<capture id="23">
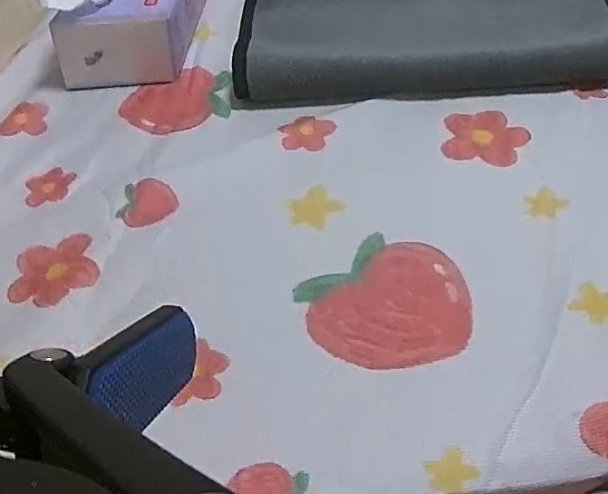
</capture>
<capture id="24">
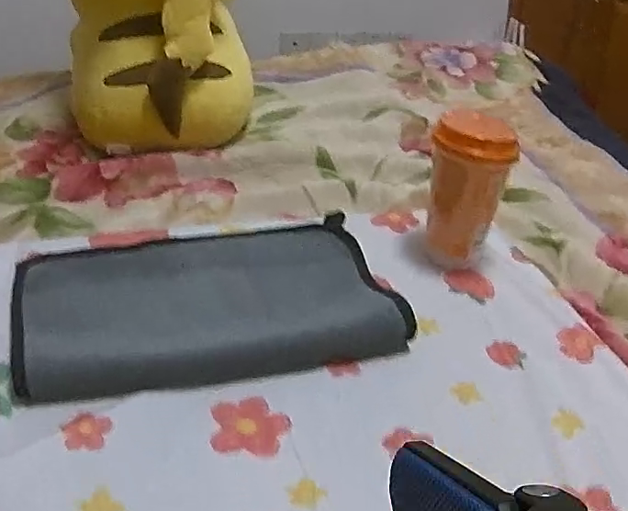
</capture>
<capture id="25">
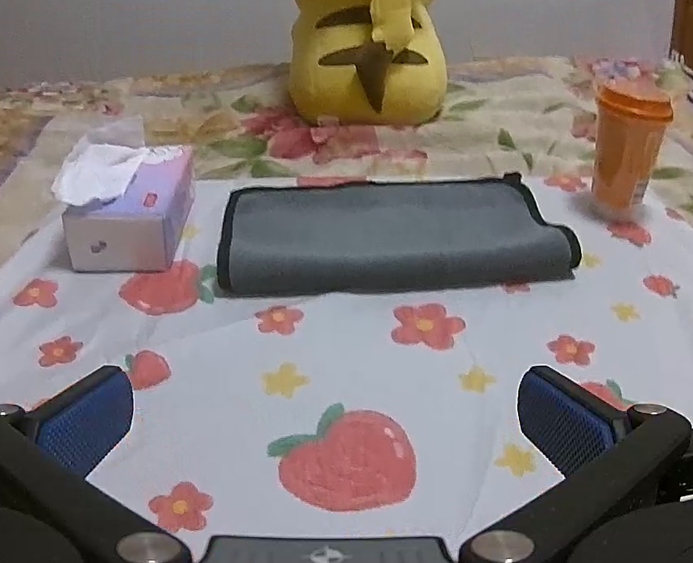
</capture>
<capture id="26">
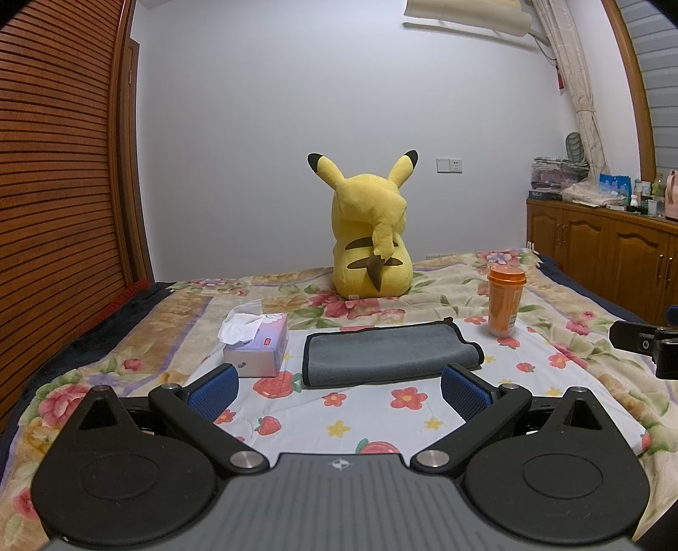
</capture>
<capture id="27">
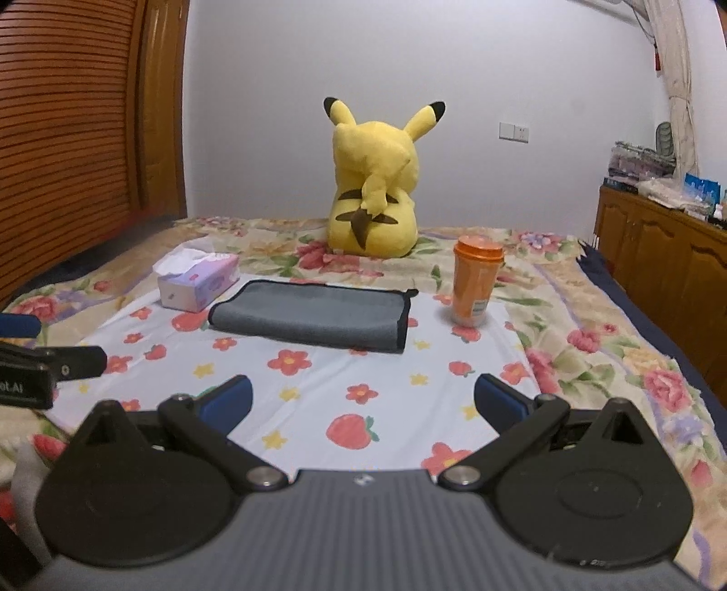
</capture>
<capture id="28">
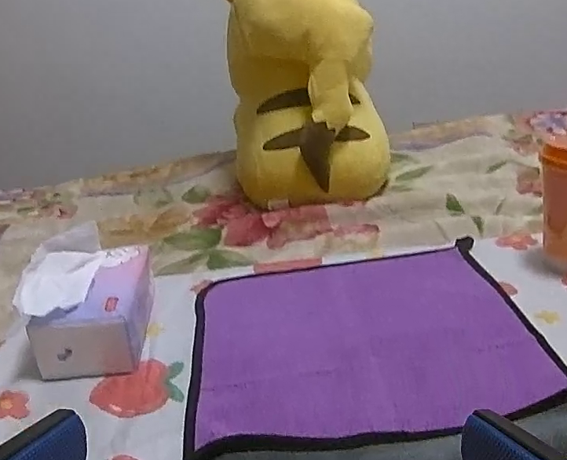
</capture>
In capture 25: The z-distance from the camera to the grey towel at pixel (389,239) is 20.3 in.
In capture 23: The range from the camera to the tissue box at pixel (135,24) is 17.0 in.
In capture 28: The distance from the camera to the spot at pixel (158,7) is 66.3 in.
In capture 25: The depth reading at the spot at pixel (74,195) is 18.0 in.
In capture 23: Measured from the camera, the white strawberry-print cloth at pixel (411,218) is 13.9 in away.
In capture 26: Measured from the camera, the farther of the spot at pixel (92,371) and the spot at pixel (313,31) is the spot at pixel (313,31).
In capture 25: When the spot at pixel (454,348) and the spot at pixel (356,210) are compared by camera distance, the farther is the spot at pixel (356,210).
